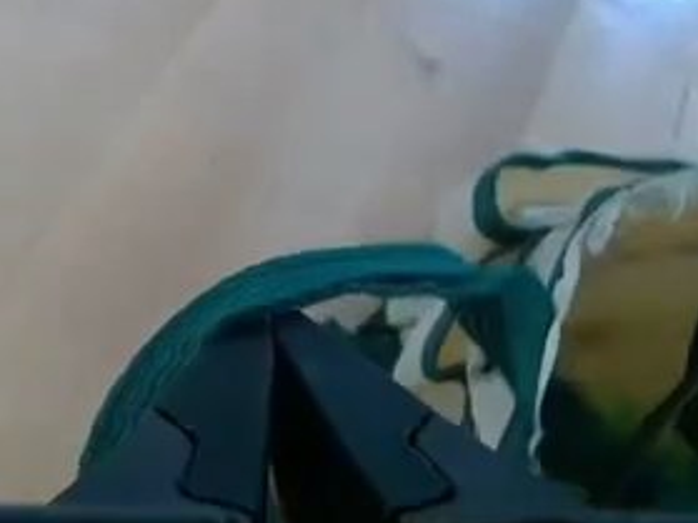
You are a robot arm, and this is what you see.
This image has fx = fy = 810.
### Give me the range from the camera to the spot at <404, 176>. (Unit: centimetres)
33.3 centimetres

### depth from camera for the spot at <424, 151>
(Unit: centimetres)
34.1 centimetres

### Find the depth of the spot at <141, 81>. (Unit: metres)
0.290 metres

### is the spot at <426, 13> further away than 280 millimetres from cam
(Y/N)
Y

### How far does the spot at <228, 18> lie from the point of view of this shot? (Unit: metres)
0.318 metres

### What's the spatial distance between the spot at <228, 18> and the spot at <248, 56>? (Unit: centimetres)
1.8 centimetres

